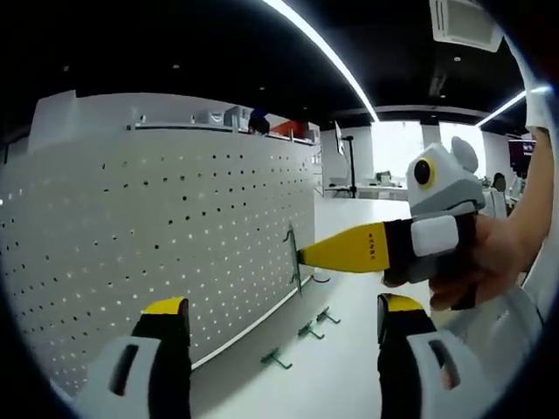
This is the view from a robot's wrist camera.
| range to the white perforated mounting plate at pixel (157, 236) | 186 mm |
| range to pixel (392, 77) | 2400 mm |
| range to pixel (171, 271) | 201 mm |
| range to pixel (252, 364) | 237 mm |
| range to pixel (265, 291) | 360 mm |
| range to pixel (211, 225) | 251 mm |
